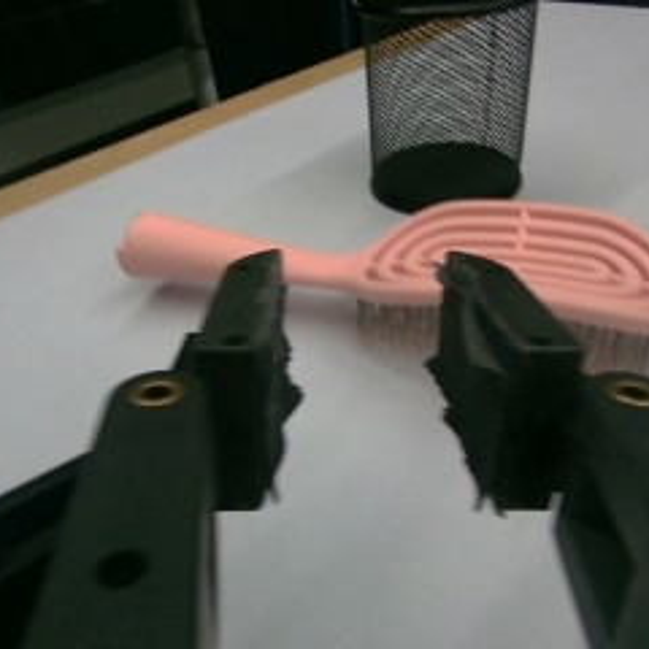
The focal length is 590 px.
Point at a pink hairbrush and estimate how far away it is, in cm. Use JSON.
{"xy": [593, 263], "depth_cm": 20.6}
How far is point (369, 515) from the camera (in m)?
0.173
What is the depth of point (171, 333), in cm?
25.1
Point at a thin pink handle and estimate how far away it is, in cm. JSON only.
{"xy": [174, 250], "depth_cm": 25.1}
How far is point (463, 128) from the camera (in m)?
0.281
